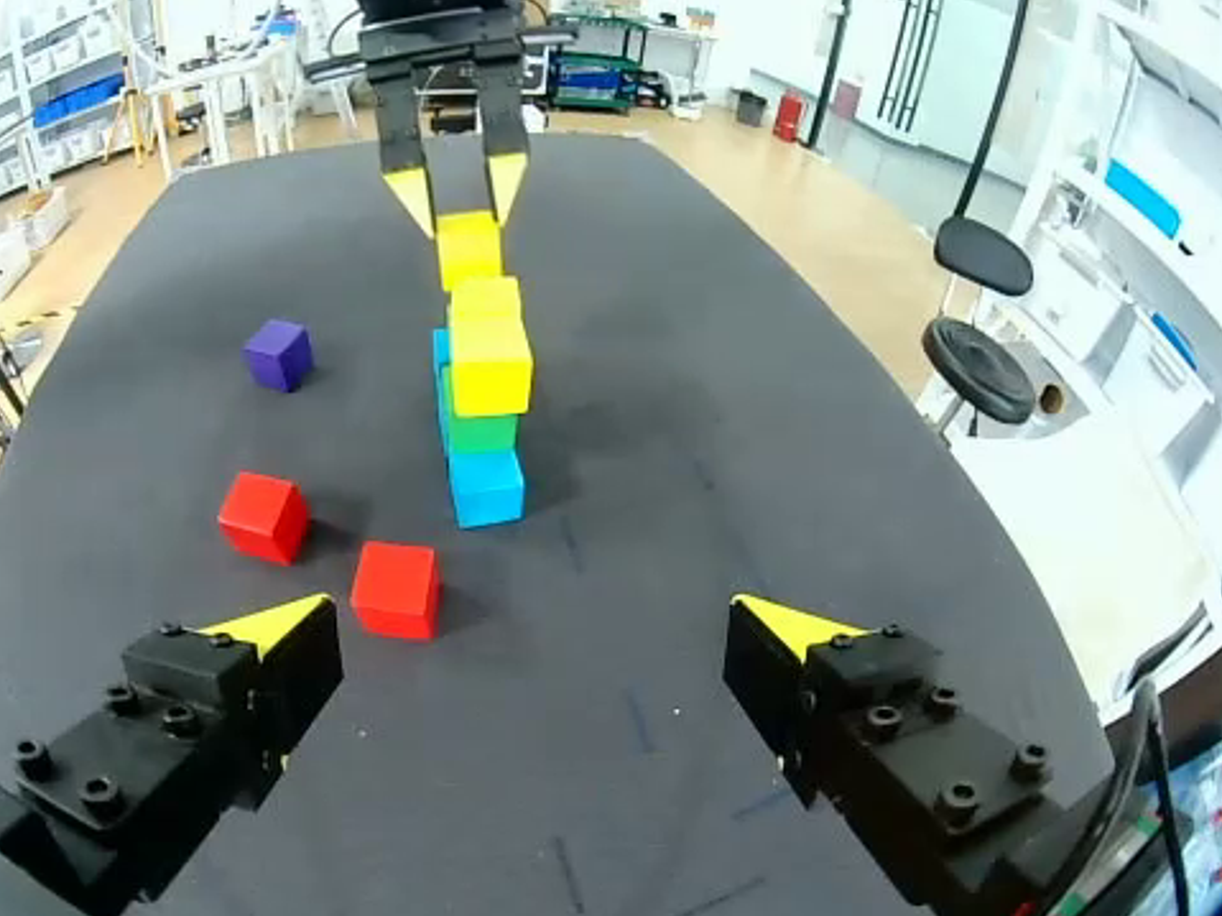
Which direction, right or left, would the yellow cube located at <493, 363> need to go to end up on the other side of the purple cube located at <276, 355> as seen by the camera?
left
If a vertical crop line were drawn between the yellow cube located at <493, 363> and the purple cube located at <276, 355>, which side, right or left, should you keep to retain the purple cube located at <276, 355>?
left
